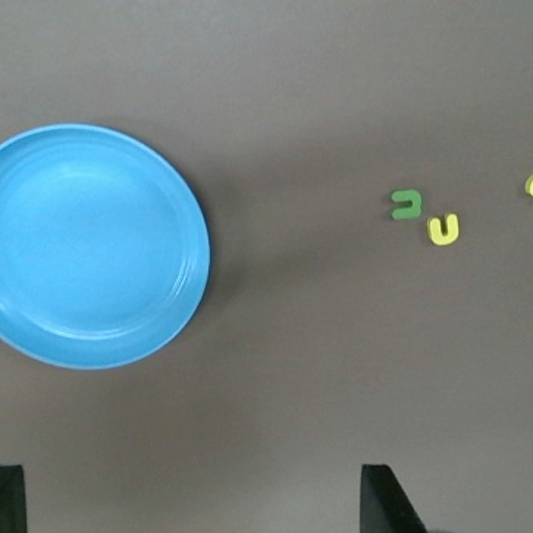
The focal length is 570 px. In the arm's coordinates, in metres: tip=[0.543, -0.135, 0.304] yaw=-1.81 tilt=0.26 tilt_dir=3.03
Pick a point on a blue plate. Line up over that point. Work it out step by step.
Blue plate: pixel (81, 241)
Where the gripper would land: (202, 217)
Offset right in the picture ≈ -0.097 m
Offset up in the picture ≈ -0.023 m
Picture right, in the arm's axes = (cos(yaw), sin(yaw)) = (cos(-1.81), sin(-1.81)) = (-0.237, -0.972)
Picture up, in the arm's axes = (-sin(yaw), cos(yaw)) = (0.972, -0.237)
Move = offset right × picture right + offset up × picture up = -0.097 × (-0.237, -0.972) + (-0.023) × (0.972, -0.237) = (0.001, 0.100) m
New position = tip + move = (0.543, -0.135) + (0.001, 0.100) = (0.544, -0.035) m
Length of the move = √(0.001² + 0.100²) = 0.100 m
Lined up before the move (within 0.02 m)? 0.100 ≥ 0.02, so no
